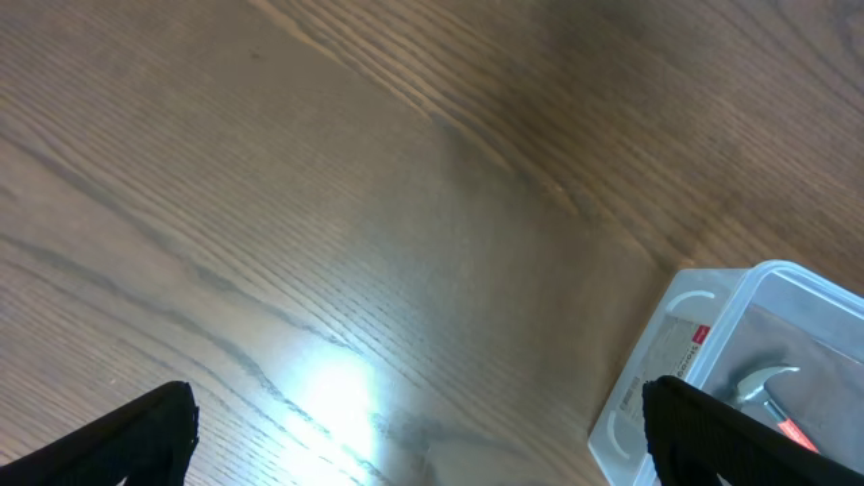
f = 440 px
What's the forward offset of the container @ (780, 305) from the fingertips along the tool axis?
20.9 cm in the pointing direction.
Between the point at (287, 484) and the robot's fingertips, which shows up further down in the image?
In the image, the point at (287, 484) appears further down.
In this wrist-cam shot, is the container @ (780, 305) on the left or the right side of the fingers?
That's right.
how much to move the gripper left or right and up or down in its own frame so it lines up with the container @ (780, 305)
Move the gripper 26.6 cm right and 11.7 cm down.
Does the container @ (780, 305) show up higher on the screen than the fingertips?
Yes.
